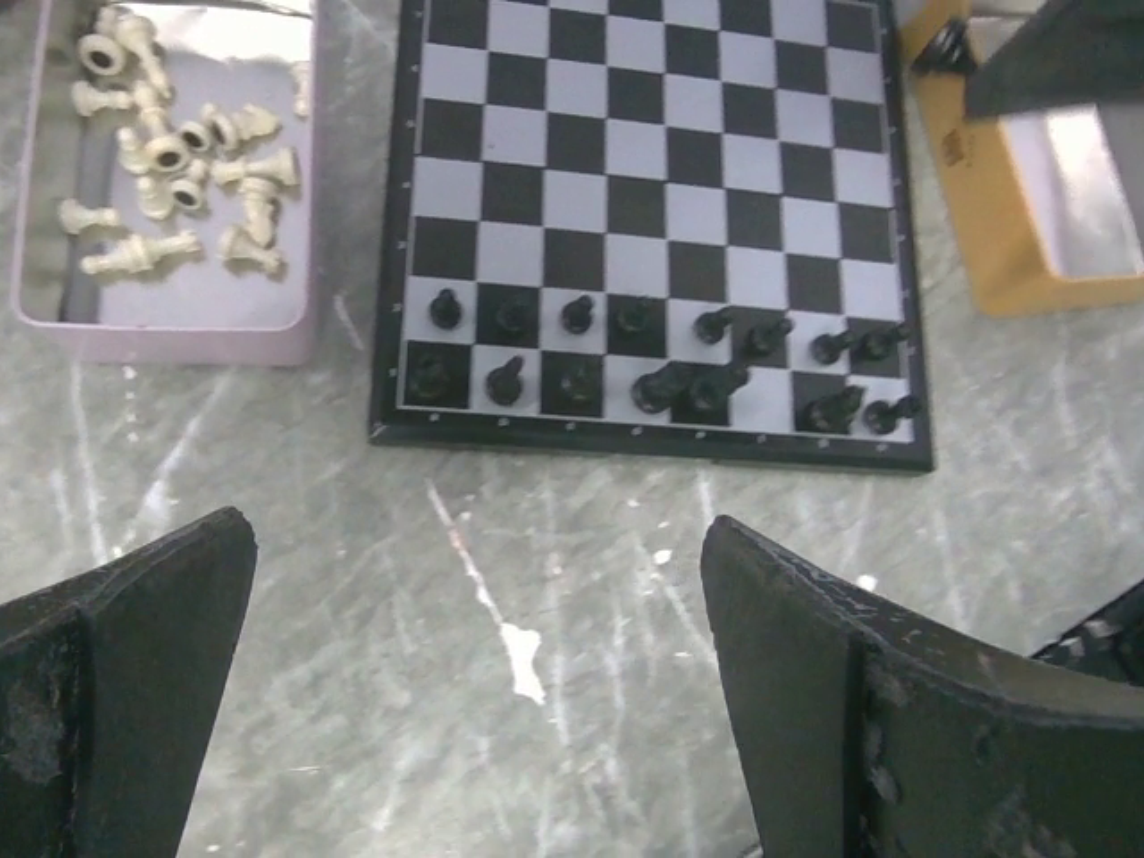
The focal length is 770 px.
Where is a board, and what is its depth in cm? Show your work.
Position in the image: (647, 170)
Edges: (387, 208), (910, 238)
Span in the image = √((910 − 387)² + (238 − 208)²) = 524 px
Actual span ≈ 27.5 cm
Depth = focal length × actual span ÷ span in the image = 770 × 27.5 ÷ 524 = 40.4 cm
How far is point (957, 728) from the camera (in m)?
0.065
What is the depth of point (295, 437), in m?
0.358
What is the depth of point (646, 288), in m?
0.380
